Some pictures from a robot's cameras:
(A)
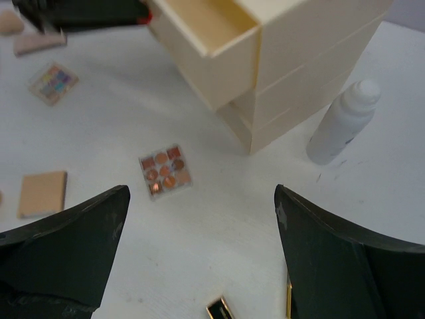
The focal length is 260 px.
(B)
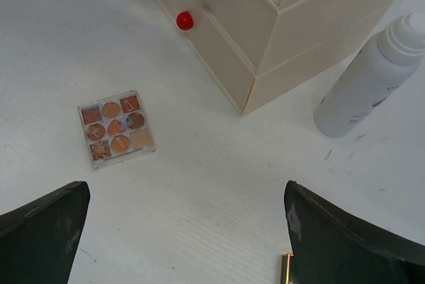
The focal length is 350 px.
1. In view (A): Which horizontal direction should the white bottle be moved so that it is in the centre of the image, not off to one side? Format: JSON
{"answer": "left"}
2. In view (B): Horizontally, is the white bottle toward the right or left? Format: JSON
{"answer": "right"}
